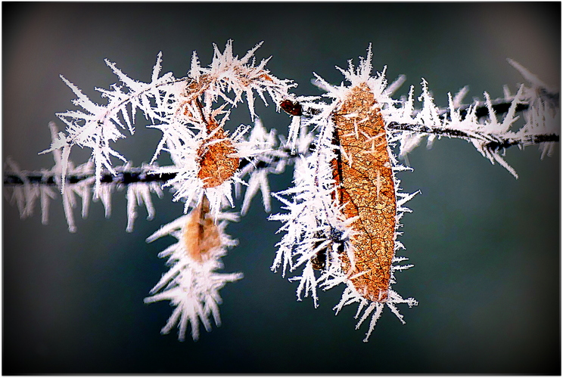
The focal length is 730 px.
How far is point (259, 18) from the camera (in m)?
0.186
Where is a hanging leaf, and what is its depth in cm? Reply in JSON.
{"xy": [365, 192], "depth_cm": 16.1}
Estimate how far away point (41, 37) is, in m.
0.190
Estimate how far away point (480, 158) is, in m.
0.177
